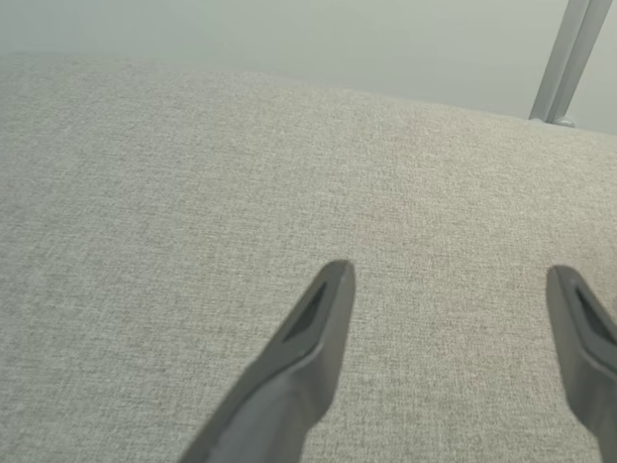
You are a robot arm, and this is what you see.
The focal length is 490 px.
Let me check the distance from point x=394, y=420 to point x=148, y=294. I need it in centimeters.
11.4 cm.
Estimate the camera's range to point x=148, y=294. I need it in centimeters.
21.8 cm.
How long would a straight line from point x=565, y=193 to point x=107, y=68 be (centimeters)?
33.4 cm.
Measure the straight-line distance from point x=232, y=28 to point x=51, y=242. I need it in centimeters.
47.9 cm.
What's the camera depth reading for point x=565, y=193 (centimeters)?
28.5 cm.
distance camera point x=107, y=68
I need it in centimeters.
39.1 cm.
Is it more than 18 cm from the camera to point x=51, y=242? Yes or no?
Yes.
